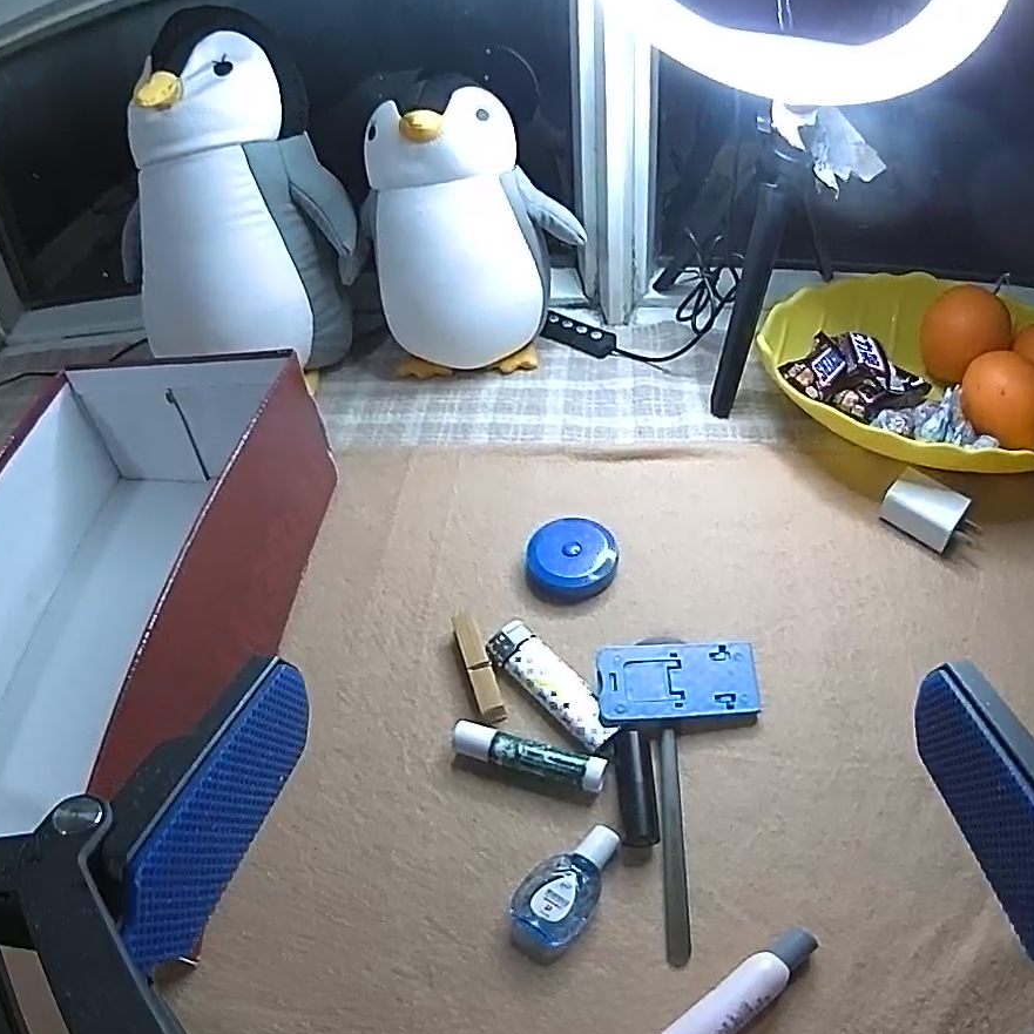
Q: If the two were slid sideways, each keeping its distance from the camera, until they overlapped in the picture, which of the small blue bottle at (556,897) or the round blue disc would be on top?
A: The small blue bottle.
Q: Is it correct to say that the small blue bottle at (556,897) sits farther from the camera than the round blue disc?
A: No.
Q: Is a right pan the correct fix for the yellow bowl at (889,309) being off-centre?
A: Yes.
